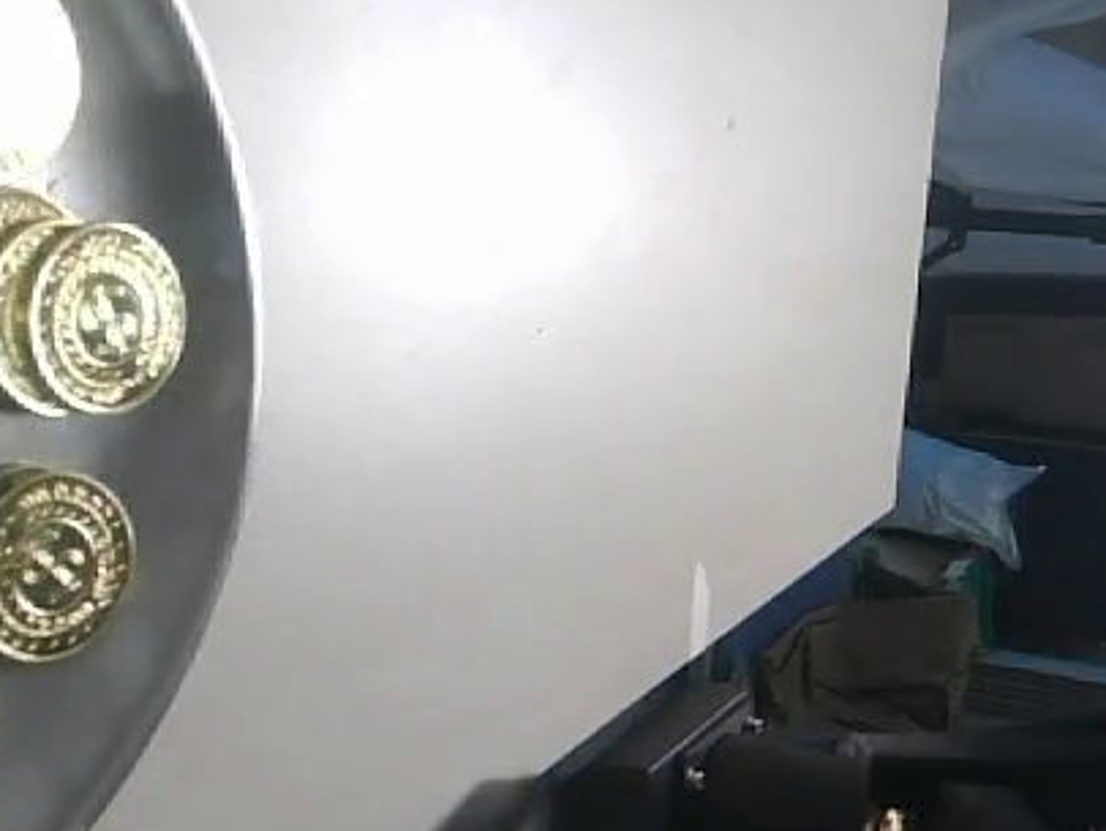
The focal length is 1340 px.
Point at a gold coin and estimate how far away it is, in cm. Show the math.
Pixel: (110, 298)
Edges: (107, 224), (107, 412)
Size in pixels = 412 − 224 = 188 px
Real size ≈ 3.2 cm
Distance from the camera = focal length × real size ÷ size in pixels = 1340 × 3.2 ÷ 188 = 22.8 cm
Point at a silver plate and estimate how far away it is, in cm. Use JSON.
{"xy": [145, 162], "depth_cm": 23.8}
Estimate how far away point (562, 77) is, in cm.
39.0
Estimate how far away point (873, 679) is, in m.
1.86
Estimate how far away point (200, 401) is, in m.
0.26
